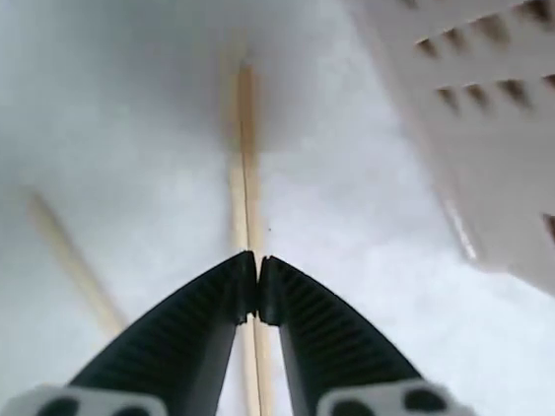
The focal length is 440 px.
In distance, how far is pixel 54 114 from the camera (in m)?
0.154

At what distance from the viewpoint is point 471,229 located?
17.5 centimetres

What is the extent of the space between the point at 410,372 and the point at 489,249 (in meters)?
0.105

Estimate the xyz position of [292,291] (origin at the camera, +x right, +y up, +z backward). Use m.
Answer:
(0.004, -0.022, -0.115)

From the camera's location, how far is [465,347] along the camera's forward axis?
191 mm

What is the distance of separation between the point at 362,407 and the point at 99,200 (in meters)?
0.123

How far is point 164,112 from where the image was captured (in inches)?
6.21

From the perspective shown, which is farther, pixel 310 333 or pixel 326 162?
pixel 326 162

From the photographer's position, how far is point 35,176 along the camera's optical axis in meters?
0.158

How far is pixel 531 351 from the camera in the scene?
7.67 inches

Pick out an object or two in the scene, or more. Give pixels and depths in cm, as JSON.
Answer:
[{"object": "chopstick", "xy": [244, 151], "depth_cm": 16.4}]

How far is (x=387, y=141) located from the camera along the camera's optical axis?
0.168m

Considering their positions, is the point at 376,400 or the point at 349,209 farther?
the point at 349,209

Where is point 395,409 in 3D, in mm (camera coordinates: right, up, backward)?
(20, -33, -74)

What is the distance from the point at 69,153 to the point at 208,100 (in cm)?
5.2

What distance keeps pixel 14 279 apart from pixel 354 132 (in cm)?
13.7

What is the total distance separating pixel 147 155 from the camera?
16.0 cm
